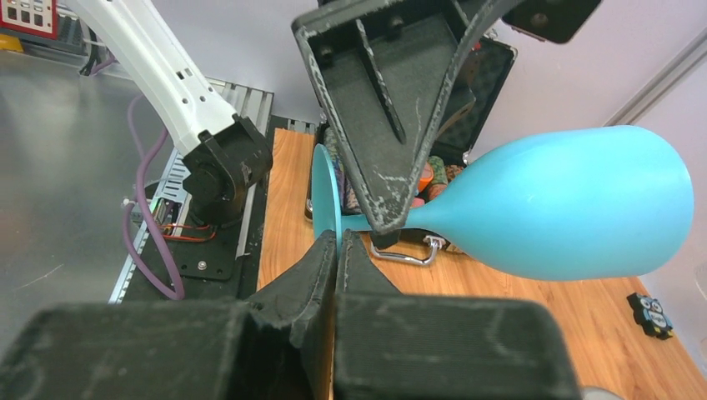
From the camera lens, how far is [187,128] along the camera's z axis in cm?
35.9

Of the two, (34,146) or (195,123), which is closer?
(195,123)

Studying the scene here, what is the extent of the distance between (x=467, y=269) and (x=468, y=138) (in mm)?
261

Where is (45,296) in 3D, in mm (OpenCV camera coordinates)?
(-310, 100, 361)

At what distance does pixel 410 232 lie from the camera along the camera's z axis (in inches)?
21.03

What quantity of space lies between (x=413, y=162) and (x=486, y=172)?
5.2 centimetres

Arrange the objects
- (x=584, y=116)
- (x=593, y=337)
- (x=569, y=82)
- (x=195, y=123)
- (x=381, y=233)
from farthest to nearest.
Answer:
(x=584, y=116)
(x=569, y=82)
(x=593, y=337)
(x=195, y=123)
(x=381, y=233)

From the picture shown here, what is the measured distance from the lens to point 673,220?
0.157 meters

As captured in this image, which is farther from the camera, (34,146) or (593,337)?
(593,337)

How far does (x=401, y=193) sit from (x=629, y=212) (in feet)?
0.340

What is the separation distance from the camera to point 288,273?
0.100 m

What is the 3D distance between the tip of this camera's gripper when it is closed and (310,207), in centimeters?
35.6

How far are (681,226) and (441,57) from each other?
0.133m

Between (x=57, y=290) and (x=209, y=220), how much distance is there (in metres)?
0.166

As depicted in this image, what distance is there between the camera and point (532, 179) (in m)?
0.157

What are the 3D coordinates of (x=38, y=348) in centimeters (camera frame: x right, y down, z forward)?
(-2.8, 1.4, 3.2)

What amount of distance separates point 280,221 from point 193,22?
0.375m

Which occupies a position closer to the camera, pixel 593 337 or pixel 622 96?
pixel 593 337

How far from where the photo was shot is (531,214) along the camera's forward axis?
0.156m

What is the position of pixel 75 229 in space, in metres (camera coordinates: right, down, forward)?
(-0.321, 0.037, 0.414)

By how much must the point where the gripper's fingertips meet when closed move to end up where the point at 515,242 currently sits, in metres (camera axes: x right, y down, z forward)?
(0.081, 0.002, 0.013)

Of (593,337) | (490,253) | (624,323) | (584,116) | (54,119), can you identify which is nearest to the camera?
(490,253)

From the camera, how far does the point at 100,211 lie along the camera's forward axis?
43.8cm

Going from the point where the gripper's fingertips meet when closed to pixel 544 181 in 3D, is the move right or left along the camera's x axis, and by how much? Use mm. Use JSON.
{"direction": "right", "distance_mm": 91}

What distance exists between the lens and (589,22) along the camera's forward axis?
2.005 ft

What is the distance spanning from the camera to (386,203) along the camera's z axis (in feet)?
0.441

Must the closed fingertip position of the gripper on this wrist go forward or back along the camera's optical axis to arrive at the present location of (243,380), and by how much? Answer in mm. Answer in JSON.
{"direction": "back", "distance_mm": 109}
